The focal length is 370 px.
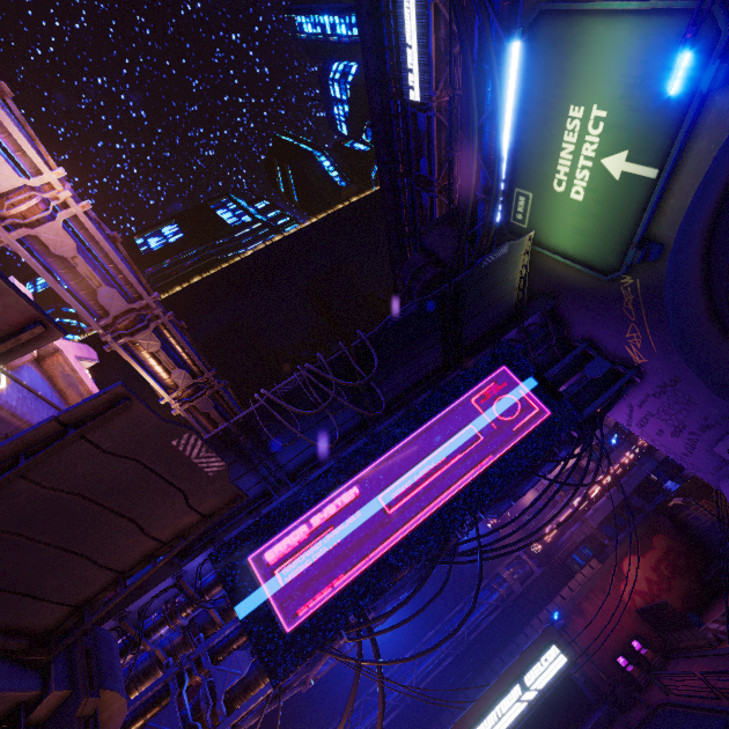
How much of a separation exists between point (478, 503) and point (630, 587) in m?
26.1

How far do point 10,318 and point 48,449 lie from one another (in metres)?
1.77

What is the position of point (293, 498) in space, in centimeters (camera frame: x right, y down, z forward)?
(-254, 476, 1317)

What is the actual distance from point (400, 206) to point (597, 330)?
37.4 m

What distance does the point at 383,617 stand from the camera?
39.0 ft

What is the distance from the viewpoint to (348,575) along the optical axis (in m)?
12.2

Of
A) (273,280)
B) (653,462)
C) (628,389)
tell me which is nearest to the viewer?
(628,389)

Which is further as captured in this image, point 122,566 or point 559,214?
point 559,214

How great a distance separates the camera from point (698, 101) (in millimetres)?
9326

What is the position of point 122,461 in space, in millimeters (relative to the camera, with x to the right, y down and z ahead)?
(-3652, 1456, 5573)

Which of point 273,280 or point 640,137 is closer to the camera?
point 640,137

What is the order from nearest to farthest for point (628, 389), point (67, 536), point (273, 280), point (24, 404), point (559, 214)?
1. point (67, 536)
2. point (24, 404)
3. point (559, 214)
4. point (628, 389)
5. point (273, 280)

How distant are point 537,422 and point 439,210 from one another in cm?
3633

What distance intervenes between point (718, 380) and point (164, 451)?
18351mm

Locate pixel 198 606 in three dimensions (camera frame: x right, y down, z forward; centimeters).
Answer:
(-547, 799, 1218)

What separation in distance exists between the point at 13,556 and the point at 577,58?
1750 cm

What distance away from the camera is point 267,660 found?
1118 centimetres

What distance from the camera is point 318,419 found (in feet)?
42.7

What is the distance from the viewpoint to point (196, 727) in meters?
11.1

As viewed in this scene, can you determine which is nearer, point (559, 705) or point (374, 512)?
point (559, 705)

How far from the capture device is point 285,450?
42.3 ft

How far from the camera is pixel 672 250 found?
12.4m

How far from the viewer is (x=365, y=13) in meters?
33.7
